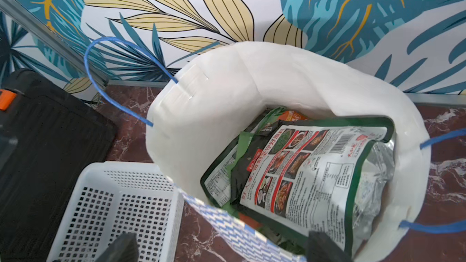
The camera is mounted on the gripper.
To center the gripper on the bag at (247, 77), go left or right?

right

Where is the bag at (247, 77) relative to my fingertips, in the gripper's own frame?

right: 4.5 centimetres, then down: 4.6 centimetres, then forward: 32.9 centimetres

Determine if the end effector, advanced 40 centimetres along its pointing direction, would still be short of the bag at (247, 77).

nope

